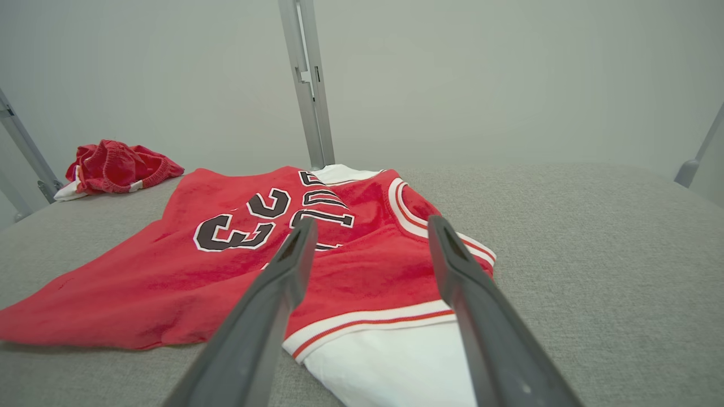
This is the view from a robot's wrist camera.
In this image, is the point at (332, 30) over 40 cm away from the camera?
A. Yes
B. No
A
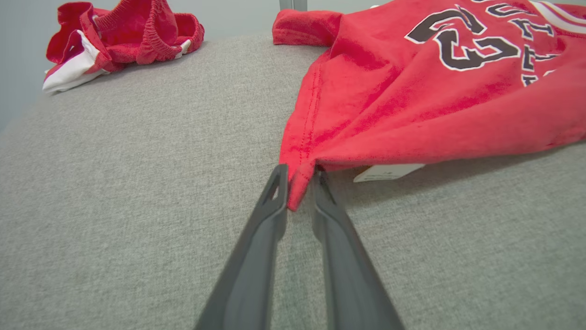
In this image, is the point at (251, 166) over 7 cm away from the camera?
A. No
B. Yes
B
